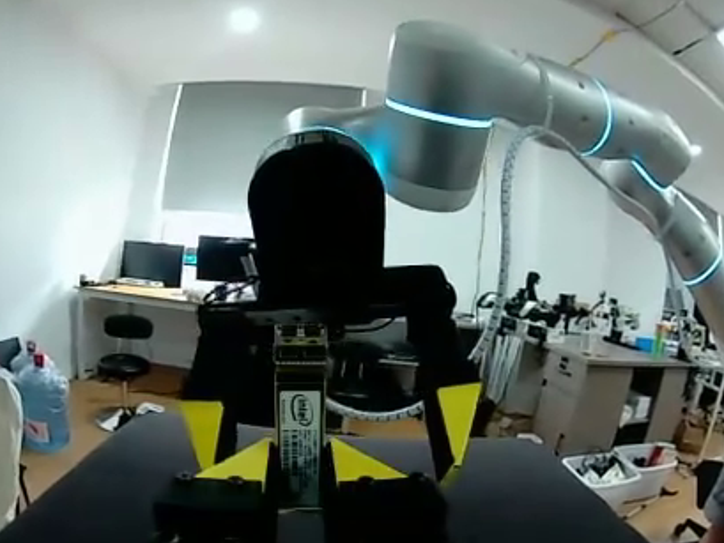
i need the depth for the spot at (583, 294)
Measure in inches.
about 116.4in
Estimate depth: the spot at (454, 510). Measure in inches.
about 14.3in
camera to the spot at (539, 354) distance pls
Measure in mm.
about 2126mm
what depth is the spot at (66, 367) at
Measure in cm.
about 201.6cm
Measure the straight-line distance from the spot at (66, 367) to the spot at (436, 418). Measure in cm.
about 292.6cm
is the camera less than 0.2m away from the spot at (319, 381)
yes
